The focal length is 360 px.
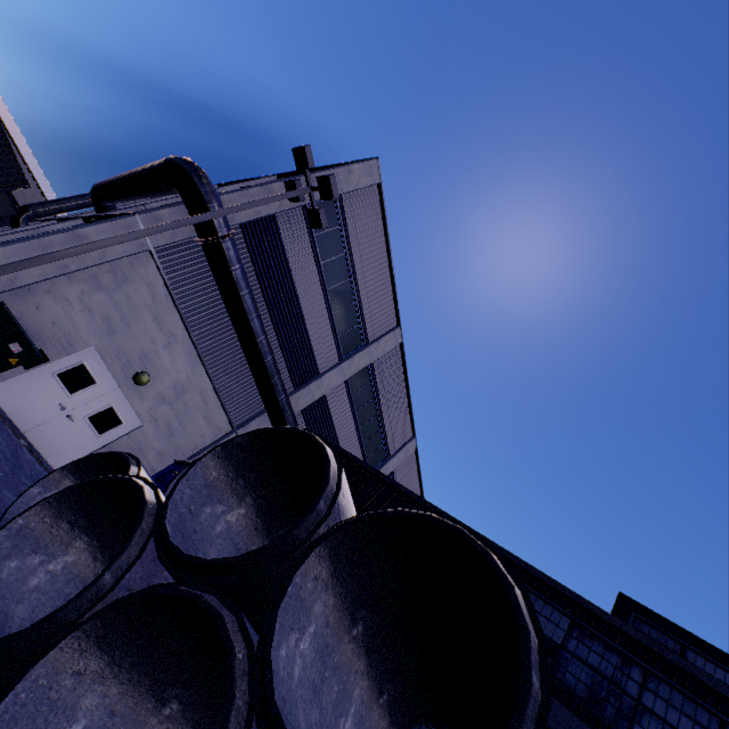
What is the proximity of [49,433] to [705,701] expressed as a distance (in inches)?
649

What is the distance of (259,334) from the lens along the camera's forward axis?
488 inches

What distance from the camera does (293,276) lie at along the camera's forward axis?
14477mm

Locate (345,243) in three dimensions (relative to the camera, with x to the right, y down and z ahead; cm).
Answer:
(-82, -529, 1588)

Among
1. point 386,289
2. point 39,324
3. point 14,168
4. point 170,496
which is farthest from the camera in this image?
point 386,289

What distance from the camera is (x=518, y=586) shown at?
278 centimetres

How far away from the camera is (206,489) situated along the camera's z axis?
4629 mm

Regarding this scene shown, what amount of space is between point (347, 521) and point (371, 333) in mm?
15478

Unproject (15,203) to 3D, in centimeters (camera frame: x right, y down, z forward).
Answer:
(-1693, -781, 1767)

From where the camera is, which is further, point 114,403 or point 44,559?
point 114,403

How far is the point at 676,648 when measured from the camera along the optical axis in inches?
400

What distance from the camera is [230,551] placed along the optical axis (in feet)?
16.6

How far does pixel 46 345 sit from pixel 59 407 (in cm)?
184

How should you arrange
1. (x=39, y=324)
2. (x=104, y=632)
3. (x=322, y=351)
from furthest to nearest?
(x=322, y=351) > (x=39, y=324) > (x=104, y=632)

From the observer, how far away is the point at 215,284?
40.8 ft

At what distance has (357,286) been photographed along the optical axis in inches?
670

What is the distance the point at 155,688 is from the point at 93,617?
129 cm

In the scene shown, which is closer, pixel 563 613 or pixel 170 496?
pixel 170 496

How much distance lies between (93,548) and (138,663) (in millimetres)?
2129

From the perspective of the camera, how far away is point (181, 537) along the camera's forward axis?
4027 mm

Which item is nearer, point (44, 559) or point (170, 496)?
point (170, 496)

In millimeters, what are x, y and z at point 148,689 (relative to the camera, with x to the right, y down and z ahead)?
(-2124, 3199, 3586)

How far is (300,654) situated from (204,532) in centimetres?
208
